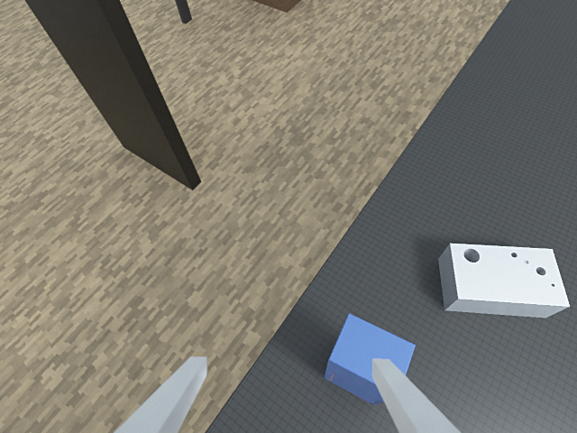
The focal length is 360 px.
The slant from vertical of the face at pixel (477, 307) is 0°.
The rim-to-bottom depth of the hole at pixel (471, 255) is 2.7 cm.
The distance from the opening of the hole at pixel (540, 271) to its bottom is 1.4 cm.
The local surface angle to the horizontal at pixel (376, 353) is 0°.
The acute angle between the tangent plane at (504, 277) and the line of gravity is 90°.
